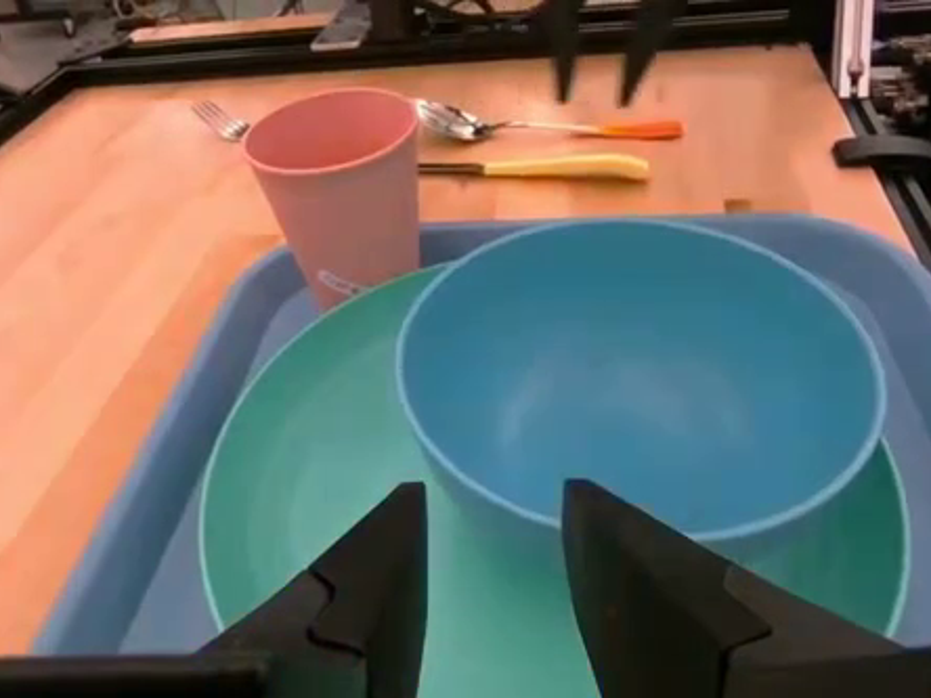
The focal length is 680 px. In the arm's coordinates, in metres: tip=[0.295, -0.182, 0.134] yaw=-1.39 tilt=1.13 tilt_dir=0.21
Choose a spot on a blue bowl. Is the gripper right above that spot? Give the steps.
Blue bowl: at (632, 357)
Going straight down, the gripper lands: below the picture
Gap right in the picture ≈ 0.066 m
Gap up in the picture ≈ 0.134 m
Picture right, in the arm's axes = (cos(yaw), sin(yaw)) = (cos(-1.39), sin(-1.39)) = (0.180, -0.984)
Picture up, in the arm's axes = (-sin(yaw), cos(yaw)) = (0.984, 0.180)
Move = gap right * picture right + gap up * picture up = 0.066 * (0.180, -0.984) + 0.134 * (0.984, 0.180) = (0.144, -0.041) m
Goal = tip + move = (0.295, -0.182) + (0.144, -0.041) = (0.439, -0.223) m
Distance to move = sqrt(0.144^2 + (-0.041)^2) = 0.150 m
Lined up (within 0.02 m)? 0.150 >= 0.02, so no
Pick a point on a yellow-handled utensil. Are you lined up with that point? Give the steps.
Yellow-handled utensil: at (575, 166)
Going straight down, the gripper lands: below the picture
Gap right in the picture ≈ 0.080 m
Gap up in the picture ≈ 0.356 m
Picture right, in the arm's axes = (cos(yaw), sin(yaw)) = (cos(-1.39), sin(-1.39)) = (0.180, -0.984)
Picture up, in the arm's axes = (-sin(yaw), cos(yaw)) = (0.984, 0.180)
Move = gap right * picture right + gap up * picture up = 0.080 * (0.180, -0.984) + 0.356 * (0.984, 0.180) = (0.365, -0.015) m
Goal = tip + move = (0.295, -0.182) + (0.365, -0.015) = (0.660, -0.197) m
Distance to move = sqrt(0.365^2 + (-0.015)^2) = 0.365 m
Lined up (within 0.02 m)? 0.365 >= 0.02, so no
